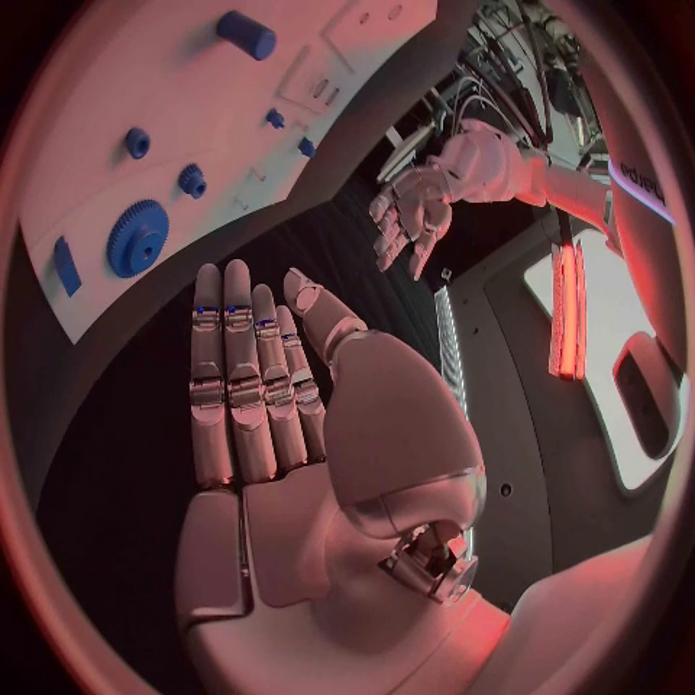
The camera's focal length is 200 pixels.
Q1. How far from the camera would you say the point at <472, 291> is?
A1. Its depth is about 227.9 centimetres.

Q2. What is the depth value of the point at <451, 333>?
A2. Roughly 218.3 centimetres.

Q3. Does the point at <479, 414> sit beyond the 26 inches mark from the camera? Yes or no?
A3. yes

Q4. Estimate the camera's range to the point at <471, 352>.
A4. Its depth is about 181.3 centimetres.

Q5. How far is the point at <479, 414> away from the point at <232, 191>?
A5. It's about 189.3 centimetres.

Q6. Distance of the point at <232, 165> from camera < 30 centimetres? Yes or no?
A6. yes

